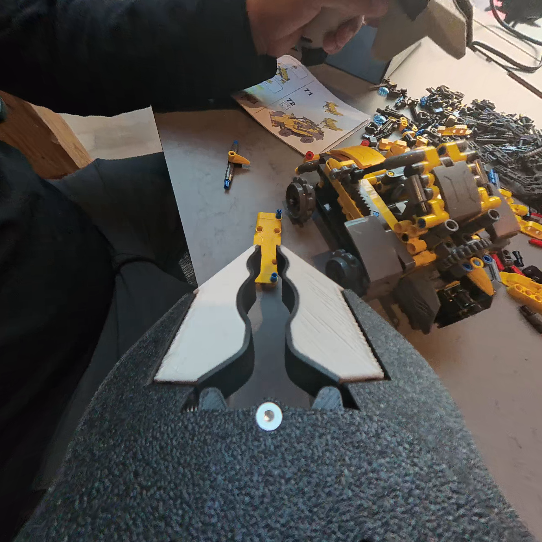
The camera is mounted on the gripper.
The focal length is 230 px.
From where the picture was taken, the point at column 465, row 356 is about 175mm away.
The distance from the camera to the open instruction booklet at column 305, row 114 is 297mm.
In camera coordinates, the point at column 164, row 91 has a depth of 262mm.
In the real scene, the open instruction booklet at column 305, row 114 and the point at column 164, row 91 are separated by 171mm, point to point.
